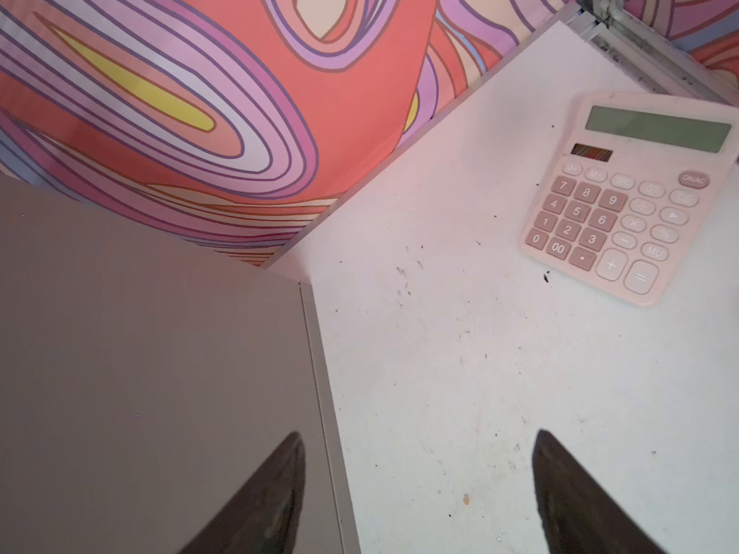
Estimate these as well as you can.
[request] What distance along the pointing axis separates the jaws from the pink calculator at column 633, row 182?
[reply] 20.2 centimetres
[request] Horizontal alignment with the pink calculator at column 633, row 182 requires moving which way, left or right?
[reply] right
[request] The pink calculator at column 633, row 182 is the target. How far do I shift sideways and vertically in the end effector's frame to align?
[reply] right 18.5 centimetres, then up 2.7 centimetres
